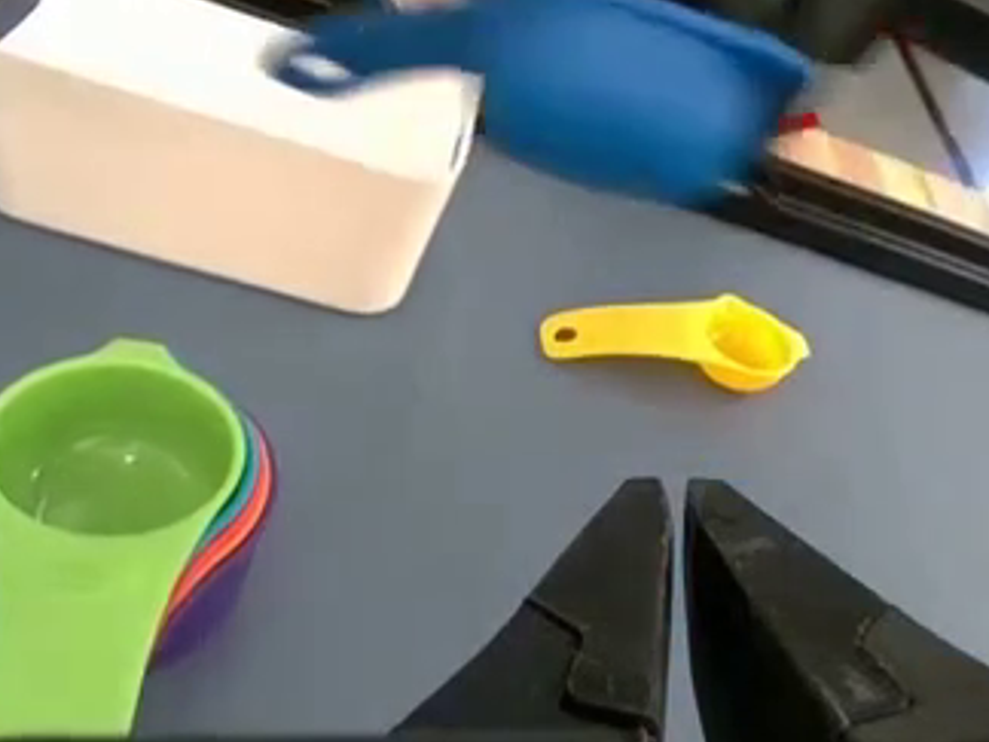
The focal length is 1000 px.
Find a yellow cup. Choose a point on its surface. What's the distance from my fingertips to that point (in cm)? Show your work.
Where the fingertips would meet: pixel (697, 536), depth ≈ 10.9 cm
Yellow cup: pixel (685, 340), depth ≈ 47.4 cm
Forward = object depth - fingertip depth = 47.4 - 10.9 = 36.5 cm
Right of the fingertips ≈ 3.0 cm
Down from the fingertips ≈ -3.1 cm
Distance = √(forward² + right² + down²) = √(36.5² + 3.0² + (-3.1)²) = 36.8 cm
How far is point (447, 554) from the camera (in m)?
0.357
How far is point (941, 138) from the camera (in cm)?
339.0
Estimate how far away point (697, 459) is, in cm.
44.2
